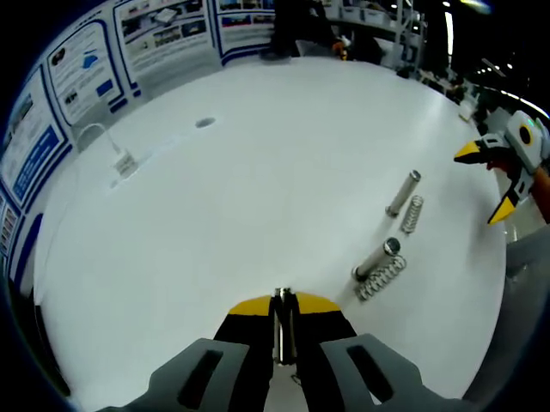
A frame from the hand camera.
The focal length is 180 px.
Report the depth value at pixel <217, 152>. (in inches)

9.5 in

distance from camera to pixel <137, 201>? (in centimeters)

19.8 cm

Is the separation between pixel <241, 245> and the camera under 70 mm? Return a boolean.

false

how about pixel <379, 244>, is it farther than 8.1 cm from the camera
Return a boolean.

true

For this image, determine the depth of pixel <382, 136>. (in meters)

0.260 m

